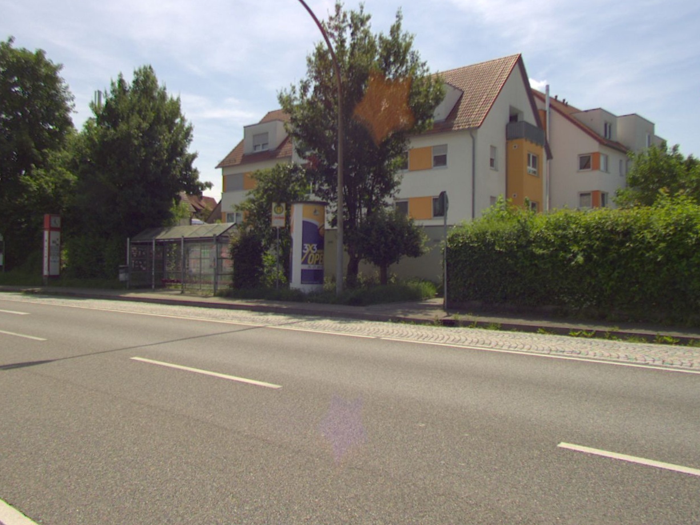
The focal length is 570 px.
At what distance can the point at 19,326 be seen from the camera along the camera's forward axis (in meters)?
12.5

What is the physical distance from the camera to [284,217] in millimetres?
19723

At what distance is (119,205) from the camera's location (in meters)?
25.1

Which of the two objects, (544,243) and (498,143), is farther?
(498,143)

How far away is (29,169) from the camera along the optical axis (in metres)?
32.9

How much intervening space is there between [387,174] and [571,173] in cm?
2969

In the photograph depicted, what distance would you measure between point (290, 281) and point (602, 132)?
34.0 m

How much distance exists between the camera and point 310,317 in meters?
15.2

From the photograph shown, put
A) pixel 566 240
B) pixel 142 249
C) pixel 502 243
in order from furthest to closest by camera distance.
1. pixel 142 249
2. pixel 502 243
3. pixel 566 240

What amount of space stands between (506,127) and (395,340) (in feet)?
88.2

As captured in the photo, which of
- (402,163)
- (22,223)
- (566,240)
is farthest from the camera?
(22,223)

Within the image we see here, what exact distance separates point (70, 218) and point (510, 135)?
2481 centimetres

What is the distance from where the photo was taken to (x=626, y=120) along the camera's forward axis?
48.0 metres

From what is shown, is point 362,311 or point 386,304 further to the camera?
point 386,304

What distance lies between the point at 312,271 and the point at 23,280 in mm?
19278

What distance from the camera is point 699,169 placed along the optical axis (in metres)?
20.7

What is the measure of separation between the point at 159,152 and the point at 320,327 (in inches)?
636

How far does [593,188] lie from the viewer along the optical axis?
43.8 m

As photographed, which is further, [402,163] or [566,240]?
[402,163]

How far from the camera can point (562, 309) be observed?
1328 centimetres

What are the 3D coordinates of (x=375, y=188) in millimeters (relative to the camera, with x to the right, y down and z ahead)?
(815, -2407, 19186)

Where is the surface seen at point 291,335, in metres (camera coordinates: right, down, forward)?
(-1.12, 1.34, 10.72)

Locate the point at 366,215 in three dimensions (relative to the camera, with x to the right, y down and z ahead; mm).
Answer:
(561, -1630, 20257)
